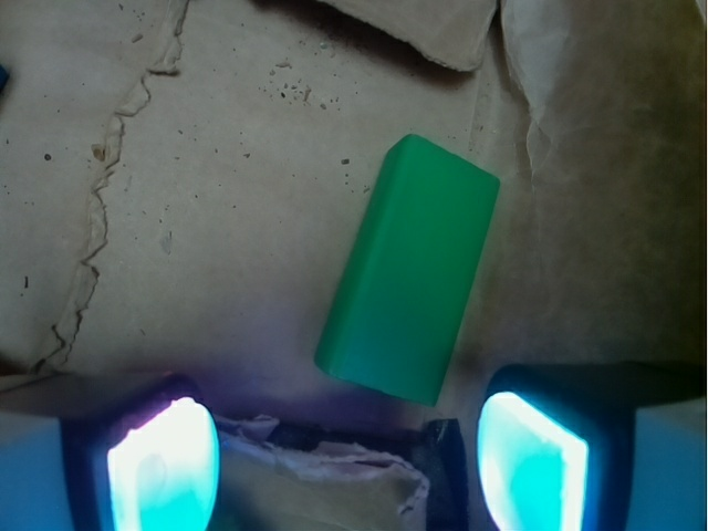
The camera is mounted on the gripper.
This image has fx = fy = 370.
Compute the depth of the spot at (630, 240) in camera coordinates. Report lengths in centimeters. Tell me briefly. The depth is 8.1 cm.
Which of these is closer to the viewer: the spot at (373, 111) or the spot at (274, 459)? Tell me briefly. The spot at (274, 459) is nearer.
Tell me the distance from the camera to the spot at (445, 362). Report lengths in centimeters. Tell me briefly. Its depth is about 9.3 cm.
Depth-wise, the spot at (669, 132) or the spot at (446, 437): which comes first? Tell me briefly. The nearer one is the spot at (669, 132).
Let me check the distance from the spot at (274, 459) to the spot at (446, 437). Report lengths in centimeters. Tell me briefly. Looks like 5.2 cm.
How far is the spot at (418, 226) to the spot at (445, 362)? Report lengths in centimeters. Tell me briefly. Close to 3.5 cm.
